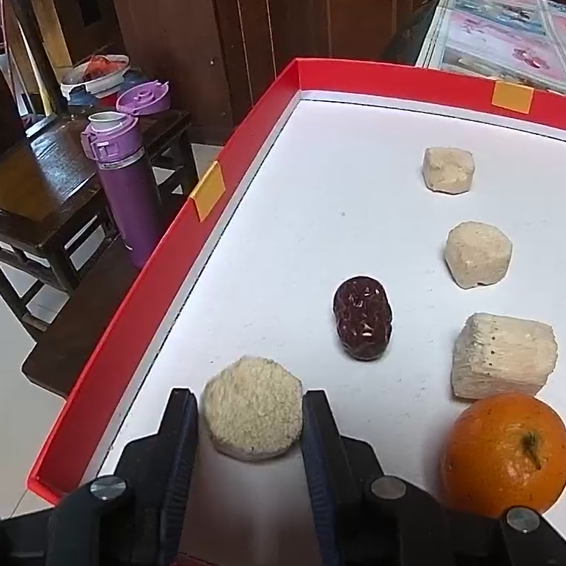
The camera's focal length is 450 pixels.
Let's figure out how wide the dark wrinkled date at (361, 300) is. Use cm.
1.8 centimetres
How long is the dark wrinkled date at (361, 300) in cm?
2.6 centimetres
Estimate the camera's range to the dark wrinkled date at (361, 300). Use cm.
13.5 centimetres
